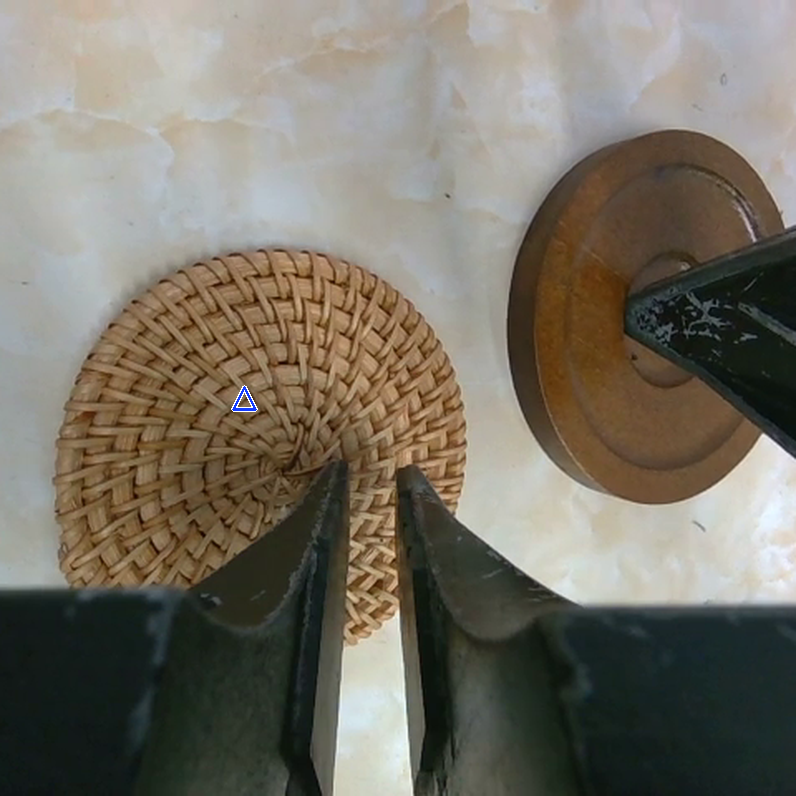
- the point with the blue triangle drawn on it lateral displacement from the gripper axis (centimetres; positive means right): -2.8
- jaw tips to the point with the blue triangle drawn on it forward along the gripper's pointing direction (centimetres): 0.9
